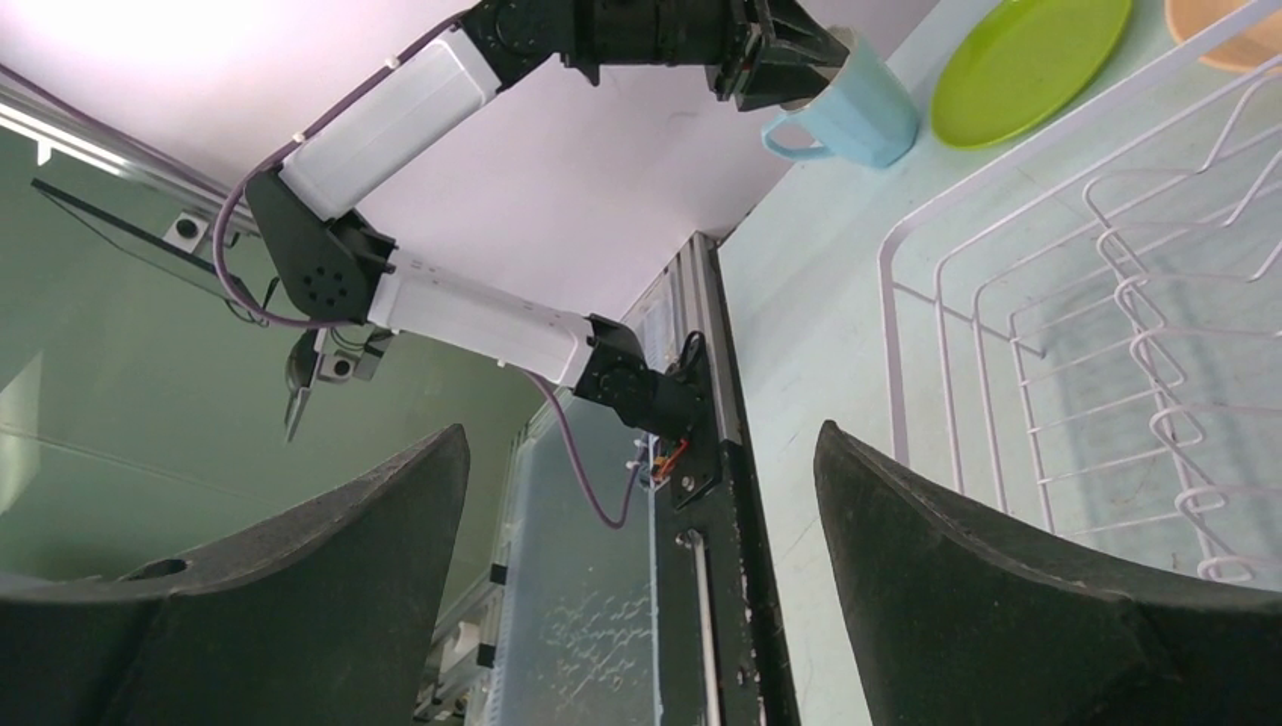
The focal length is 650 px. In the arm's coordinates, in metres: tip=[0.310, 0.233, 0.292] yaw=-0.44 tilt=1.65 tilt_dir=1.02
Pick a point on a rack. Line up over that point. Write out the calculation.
Rack: pixel (1083, 384)
Spot straight below the gripper: (1204, 698)
Offset right in the image: about 0.030 m (measured parallel to the ground, though from here the point appears left of the landing spot)
Offset up in the image: about 0.153 m
Image right, in the arm's axes = (cos(yaw), sin(yaw)) = (cos(-0.44), sin(-0.44)) = (0.905, -0.426)
Image up, in the arm's axes = (-sin(yaw), cos(yaw)) = (0.426, 0.905)
Move = offset right * image right + offset up * image up = 0.030 * (0.905, -0.426) + 0.153 * (0.426, 0.905) = (0.092, 0.126) m
Goal = tip + move = (0.310, 0.233) + (0.092, 0.126) = (0.402, 0.359) m
Distance to move = sqrt(0.092^2 + 0.126^2) = 0.156 m
Lined up before the move (within 0.02 m)? 0.156 >= 0.02, so no
